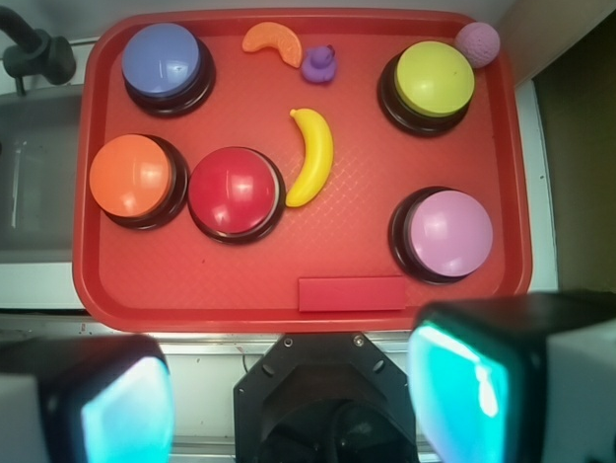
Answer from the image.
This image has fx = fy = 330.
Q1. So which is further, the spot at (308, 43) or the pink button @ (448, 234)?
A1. The spot at (308, 43).

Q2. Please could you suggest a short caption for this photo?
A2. Colourful buttons and toys on a red tray

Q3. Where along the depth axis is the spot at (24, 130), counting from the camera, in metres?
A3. Approx. 0.29 meters.

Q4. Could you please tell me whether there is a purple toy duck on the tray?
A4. Yes, there is.

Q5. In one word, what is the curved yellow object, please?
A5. Banana

